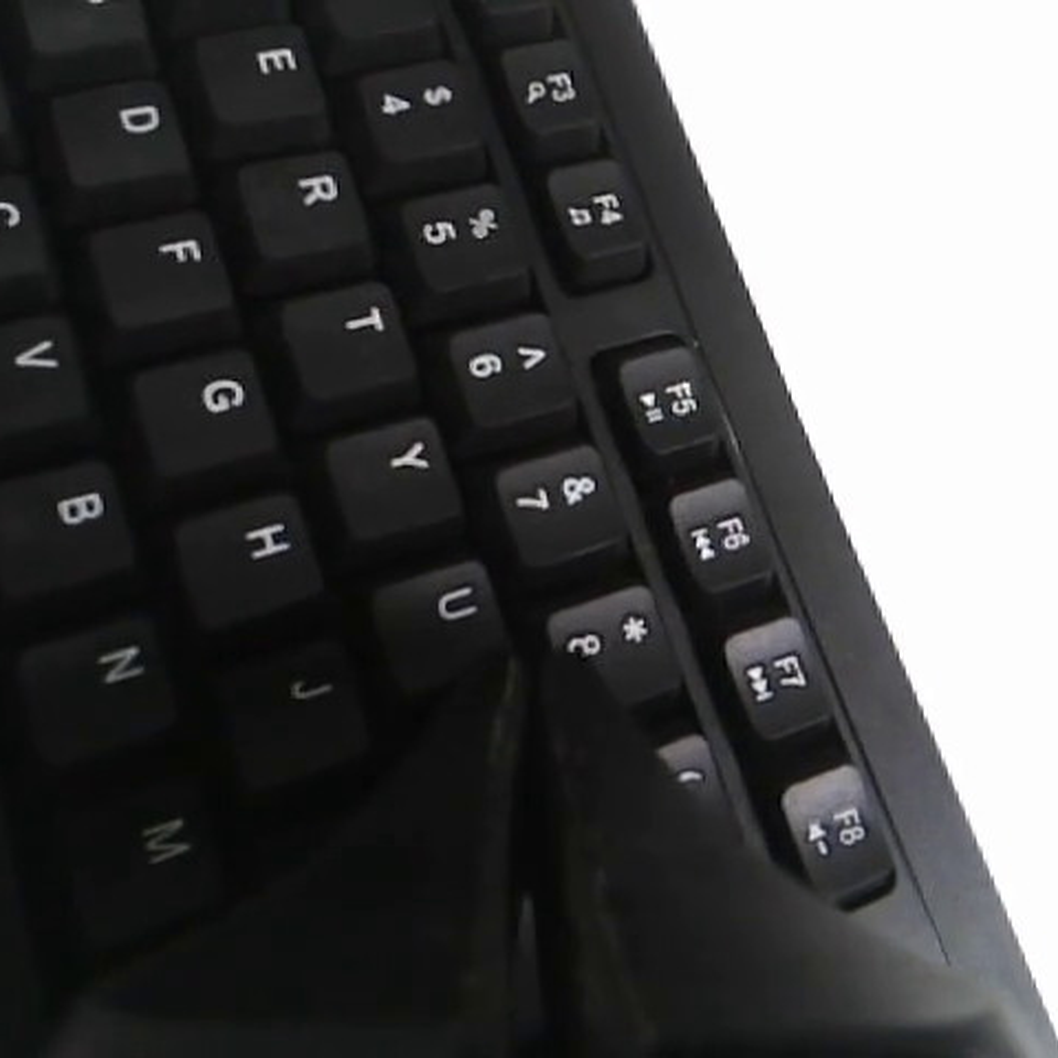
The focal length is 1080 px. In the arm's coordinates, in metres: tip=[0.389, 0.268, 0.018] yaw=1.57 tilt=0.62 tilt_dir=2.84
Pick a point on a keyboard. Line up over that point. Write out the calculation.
Keyboard: at (289, 358)
Going straight down, the gripper lands at: (515, 784)
Gap right in the picture ≈ -0.029 m
Gap up in the picture ≈ 0.051 m
Picture right, in the arm's axes = (cos(yaw), sin(yaw)) = (cos(1.57), sin(1.57)) = (0.001, 1.000)
Picture up, in the arm's axes = (-sin(yaw), cos(yaw)) = (-1.000, 0.001)
Move = gap right · picture right + gap up · picture up = -0.029 · (0.001, 1.000) + 0.051 · (-1.000, 0.001) = (-0.051, -0.029) m
Goal = tip + move = (0.389, 0.268) + (-0.051, -0.029) = (0.338, 0.239) m
Length of the move = √((-0.051)² + (-0.029)²) = 0.059 m
Lined up to begin with (within 0.02 m)? 0.059 ≥ 0.02, so no
